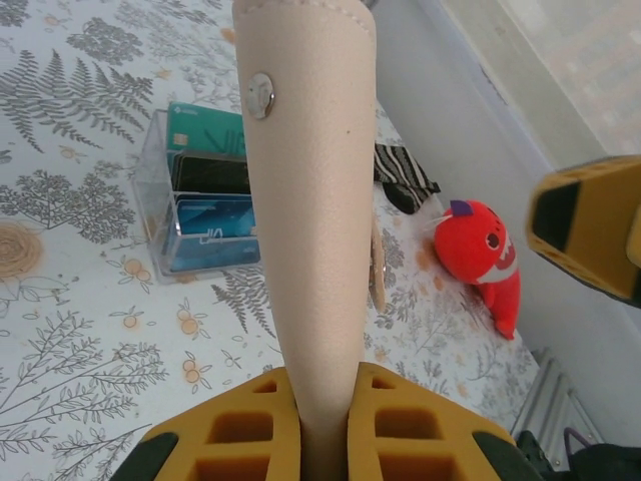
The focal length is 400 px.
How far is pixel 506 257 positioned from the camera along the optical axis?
548 millimetres

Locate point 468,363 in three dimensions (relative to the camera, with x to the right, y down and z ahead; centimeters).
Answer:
(20.0, 16.1, 51.7)

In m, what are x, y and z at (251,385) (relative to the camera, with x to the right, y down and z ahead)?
(-0.013, 0.030, 0.081)

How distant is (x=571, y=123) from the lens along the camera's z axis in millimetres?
632

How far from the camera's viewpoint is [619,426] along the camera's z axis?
0.682 m

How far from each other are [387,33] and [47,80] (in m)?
0.662

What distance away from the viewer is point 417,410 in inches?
2.75

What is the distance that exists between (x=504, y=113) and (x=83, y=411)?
28.80 inches

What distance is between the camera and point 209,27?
1.640ft

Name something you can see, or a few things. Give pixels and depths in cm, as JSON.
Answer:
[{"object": "card holder", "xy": [305, 200], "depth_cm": 6.0}]

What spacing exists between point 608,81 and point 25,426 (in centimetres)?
79.1

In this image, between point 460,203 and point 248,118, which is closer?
point 248,118

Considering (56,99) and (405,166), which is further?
(405,166)

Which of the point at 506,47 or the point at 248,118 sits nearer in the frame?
the point at 248,118

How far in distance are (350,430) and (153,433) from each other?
32 millimetres

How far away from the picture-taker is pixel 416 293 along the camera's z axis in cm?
51.6

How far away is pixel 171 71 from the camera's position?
417 millimetres

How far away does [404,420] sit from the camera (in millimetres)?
71
